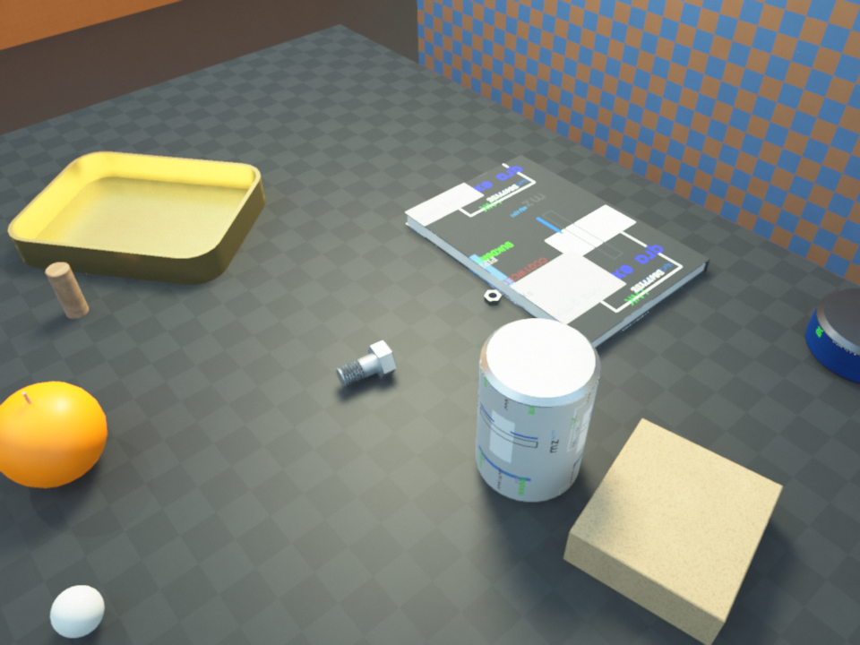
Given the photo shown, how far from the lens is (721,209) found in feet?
3.02

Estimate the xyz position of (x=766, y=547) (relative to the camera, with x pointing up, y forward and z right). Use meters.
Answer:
(-0.146, 0.469, 0.219)

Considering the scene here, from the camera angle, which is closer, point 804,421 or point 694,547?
point 694,547

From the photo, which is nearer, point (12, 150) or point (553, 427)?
point (553, 427)

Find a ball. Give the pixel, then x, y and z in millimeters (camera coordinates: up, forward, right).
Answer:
(77, 611), at (-168, 419, -204)

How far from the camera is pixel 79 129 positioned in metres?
0.88

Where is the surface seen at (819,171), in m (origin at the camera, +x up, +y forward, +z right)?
(0.167, 0.798, 0.431)

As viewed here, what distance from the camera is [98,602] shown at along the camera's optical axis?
0.43 m

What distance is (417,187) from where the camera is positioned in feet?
2.55

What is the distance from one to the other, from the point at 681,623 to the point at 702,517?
6.4 centimetres

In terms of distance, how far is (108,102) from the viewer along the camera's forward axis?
930mm

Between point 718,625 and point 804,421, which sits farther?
point 804,421

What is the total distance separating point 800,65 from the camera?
2.498ft

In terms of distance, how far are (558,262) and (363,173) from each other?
0.858ft

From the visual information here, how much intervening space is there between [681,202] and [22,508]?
0.65m

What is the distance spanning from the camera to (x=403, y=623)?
0.44 metres

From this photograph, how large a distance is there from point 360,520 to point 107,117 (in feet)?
2.19

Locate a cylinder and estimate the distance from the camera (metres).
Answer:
(67, 290), 0.615 metres

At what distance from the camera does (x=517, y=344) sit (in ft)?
1.48
